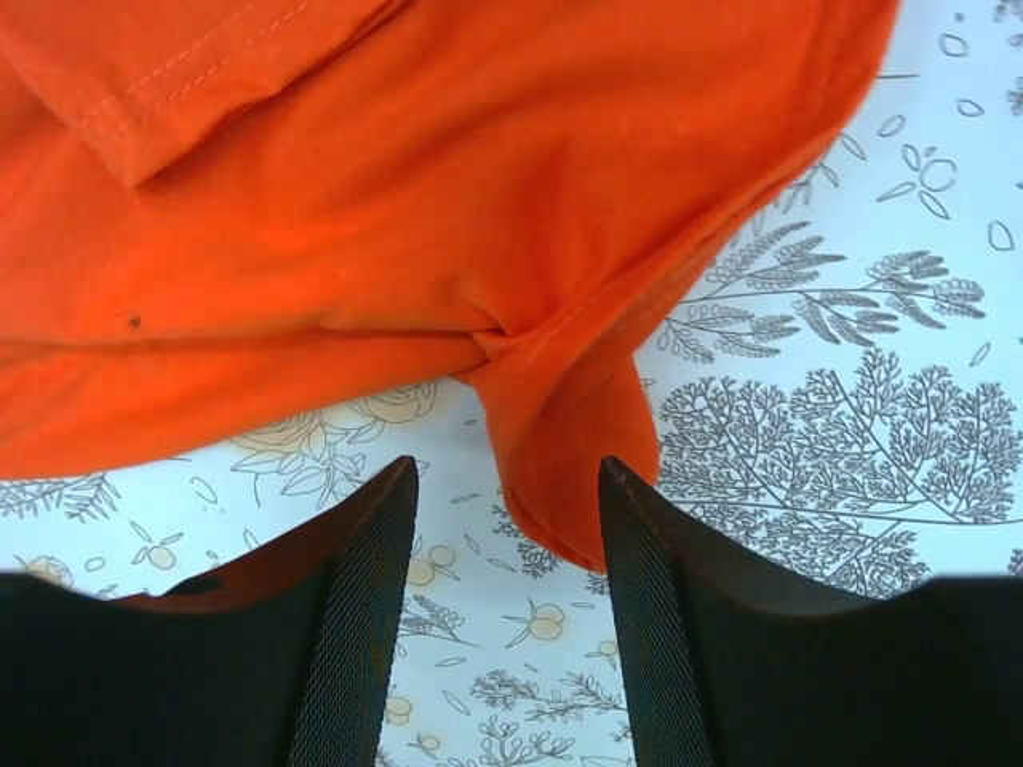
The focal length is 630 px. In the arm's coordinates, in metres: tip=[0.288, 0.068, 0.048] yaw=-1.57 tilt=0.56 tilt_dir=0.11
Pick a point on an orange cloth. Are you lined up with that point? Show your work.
Orange cloth: pixel (278, 208)
Spot straight below the gripper: (509, 452)
Error right in the picture ≈ -0.060 m
Error up in the picture ≈ 0.059 m
Picture right, in the arm's axes = (cos(yaw), sin(yaw)) = (cos(-1.57), sin(-1.57)) = (0.001, -1.000)
Picture up, in the arm's axes = (-sin(yaw), cos(yaw)) = (1.000, 0.001)
Move = error right · picture right + error up · picture up = -0.060 · (0.001, -1.000) + 0.059 · (1.000, 0.001) = (0.059, 0.060) m
Target = tip + move = (0.288, 0.068) + (0.059, 0.060) = (0.347, 0.128) m
Distance to move = √(0.059² + 0.060²) = 0.084 m
Lined up (within 0.02 m)? 0.084 ≥ 0.02, so no
